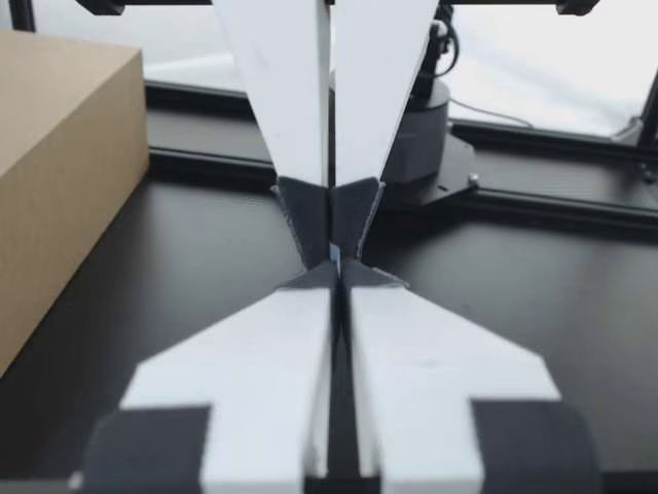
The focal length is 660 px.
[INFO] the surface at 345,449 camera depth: 39.0 centimeters
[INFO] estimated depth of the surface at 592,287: 54.8 centimeters
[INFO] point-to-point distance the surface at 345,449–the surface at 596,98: 62.3 centimeters
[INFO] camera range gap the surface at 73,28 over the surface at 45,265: 34.9 centimeters
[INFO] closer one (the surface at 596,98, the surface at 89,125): the surface at 89,125
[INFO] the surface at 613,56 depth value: 81.1 centimeters
